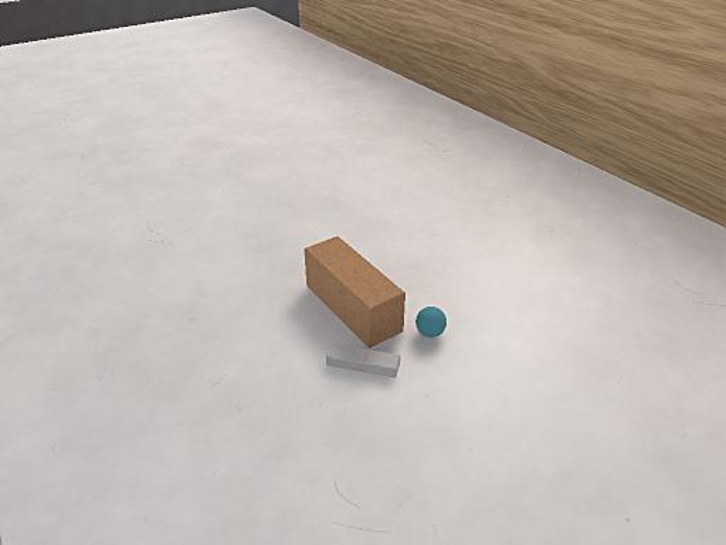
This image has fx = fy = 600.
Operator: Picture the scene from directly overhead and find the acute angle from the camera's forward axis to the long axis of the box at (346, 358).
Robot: 76°
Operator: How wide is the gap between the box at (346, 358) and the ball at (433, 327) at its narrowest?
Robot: 3 cm
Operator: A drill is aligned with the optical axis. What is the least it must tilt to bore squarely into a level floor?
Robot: 53°
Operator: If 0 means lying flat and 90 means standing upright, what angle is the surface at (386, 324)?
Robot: 90°
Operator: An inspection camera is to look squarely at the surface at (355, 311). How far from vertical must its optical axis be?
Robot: 90°
